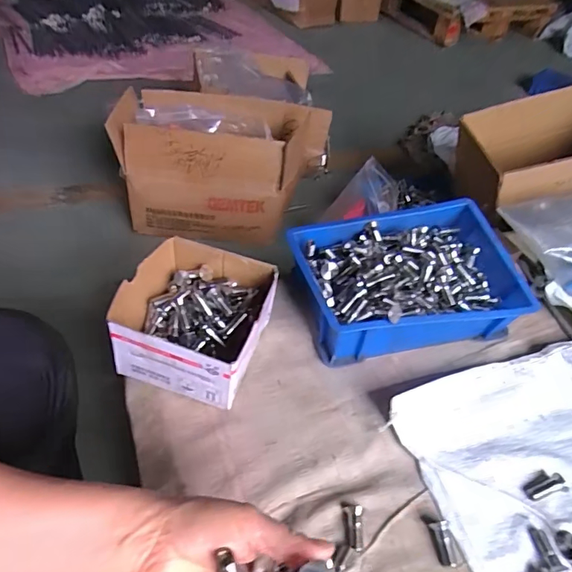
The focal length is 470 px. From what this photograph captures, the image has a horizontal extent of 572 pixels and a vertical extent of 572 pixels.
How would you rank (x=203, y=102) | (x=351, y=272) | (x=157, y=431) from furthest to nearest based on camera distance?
1. (x=203, y=102)
2. (x=351, y=272)
3. (x=157, y=431)

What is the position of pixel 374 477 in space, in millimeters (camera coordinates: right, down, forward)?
(86, 187, 463)

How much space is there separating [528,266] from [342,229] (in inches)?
12.41

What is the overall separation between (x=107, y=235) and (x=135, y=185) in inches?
10.95

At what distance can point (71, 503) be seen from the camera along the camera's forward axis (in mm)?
286

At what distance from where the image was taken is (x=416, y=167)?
156.0cm

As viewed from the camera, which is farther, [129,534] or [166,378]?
[166,378]

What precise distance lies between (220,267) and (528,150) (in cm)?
86.9

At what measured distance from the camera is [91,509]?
0.935ft

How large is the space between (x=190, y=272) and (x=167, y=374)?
135 millimetres

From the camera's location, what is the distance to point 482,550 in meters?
0.421

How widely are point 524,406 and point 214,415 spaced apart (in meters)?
0.349

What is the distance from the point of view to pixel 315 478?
0.453 meters

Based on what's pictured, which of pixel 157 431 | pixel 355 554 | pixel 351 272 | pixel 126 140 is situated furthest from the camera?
pixel 126 140

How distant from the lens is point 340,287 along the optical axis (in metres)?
0.549

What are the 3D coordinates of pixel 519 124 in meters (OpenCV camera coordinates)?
(0.507, -0.352, 1.031)

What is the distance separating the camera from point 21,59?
71.87 inches

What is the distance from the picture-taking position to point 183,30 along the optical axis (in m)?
2.467

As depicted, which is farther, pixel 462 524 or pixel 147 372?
pixel 147 372

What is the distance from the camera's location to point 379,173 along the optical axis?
3.439 feet

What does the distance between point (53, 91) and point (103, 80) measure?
0.191 metres

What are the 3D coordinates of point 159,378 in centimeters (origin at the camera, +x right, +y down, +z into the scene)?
(-13.0, 9.5, 48.6)

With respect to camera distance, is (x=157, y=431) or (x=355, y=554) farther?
(x=157, y=431)
